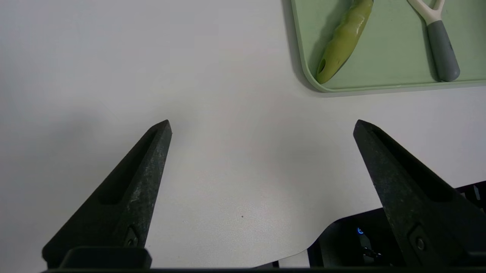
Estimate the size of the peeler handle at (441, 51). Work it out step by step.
Real size ≈ 8.6 cm
Opposite edges: (432, 22), (451, 81)
Size in pixels = sqrt((451 - 432)^2 + (81 - 22)^2) = 62 px
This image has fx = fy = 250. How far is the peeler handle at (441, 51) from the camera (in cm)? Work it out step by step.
Depth = focal length * real size / size in pixels = 250 * 8.6 / 62 = 34.7 cm
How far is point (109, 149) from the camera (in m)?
0.216
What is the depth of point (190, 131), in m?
0.238
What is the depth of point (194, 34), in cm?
24.9
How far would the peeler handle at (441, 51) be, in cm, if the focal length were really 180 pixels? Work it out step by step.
Depth = focal length * real size / size in pixels = 180 * 8.6 / 62 = 25.0 cm
